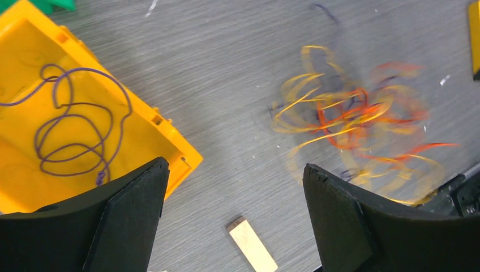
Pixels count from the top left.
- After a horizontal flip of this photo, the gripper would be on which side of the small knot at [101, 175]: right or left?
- Left
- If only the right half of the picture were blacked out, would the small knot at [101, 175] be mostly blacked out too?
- No
